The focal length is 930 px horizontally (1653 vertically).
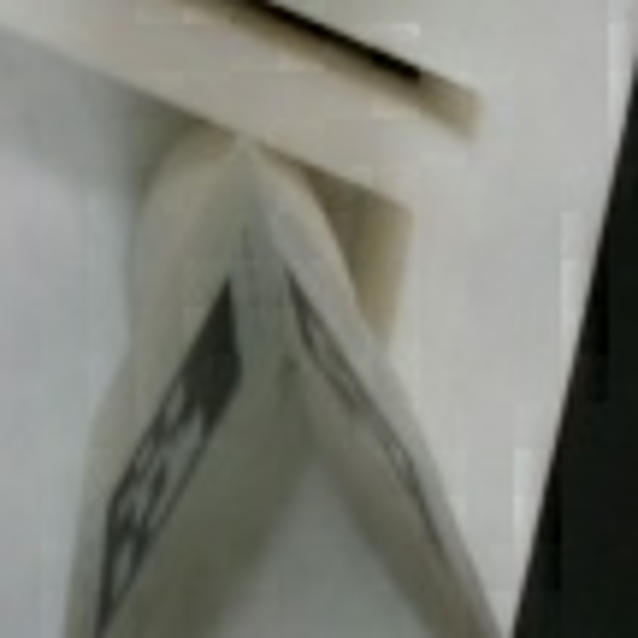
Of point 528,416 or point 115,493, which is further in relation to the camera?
point 528,416

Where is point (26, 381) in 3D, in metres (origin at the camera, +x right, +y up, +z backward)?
(-0.048, -0.006, -0.149)

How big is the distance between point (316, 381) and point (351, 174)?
0.056 metres

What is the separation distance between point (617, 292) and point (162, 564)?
11.3cm

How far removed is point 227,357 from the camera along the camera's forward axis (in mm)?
84

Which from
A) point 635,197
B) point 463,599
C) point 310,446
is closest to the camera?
point 310,446

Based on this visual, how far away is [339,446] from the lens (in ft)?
0.217

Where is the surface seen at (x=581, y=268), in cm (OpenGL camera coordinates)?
(3.6, 0.4, -13.2)

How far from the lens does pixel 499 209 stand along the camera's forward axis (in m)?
0.129

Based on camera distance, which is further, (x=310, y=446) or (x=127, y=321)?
(x=127, y=321)

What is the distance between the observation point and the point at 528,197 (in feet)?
0.424

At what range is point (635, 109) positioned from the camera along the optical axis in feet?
0.529

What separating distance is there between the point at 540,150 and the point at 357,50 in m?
0.025

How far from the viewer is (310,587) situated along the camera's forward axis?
2.35 inches

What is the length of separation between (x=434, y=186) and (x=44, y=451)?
0.069 m

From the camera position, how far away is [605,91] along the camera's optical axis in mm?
129

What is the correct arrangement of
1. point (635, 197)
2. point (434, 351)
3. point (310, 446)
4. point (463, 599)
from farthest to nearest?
point (635, 197) → point (434, 351) → point (463, 599) → point (310, 446)

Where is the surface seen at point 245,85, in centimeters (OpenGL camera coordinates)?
(-1.0, 1.7, -12.1)

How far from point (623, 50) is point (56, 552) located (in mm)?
98

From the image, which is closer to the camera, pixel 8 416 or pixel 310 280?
pixel 310 280

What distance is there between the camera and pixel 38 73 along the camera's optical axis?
0.141m

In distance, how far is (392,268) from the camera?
5.11 inches
